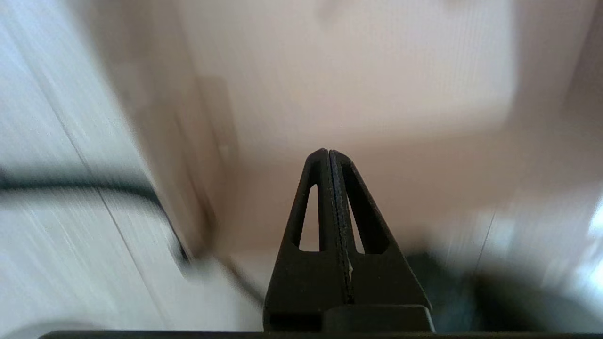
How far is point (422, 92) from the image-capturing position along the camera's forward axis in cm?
28.0

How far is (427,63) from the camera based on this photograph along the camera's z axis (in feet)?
0.885

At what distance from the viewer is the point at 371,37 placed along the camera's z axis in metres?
0.252

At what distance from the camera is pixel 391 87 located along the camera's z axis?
0.275 m

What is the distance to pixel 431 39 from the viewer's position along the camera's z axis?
0.258 meters

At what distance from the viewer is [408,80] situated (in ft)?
0.905

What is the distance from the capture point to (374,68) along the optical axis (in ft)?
0.869

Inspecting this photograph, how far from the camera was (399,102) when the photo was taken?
28.1cm

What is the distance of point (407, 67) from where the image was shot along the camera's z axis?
27.0cm
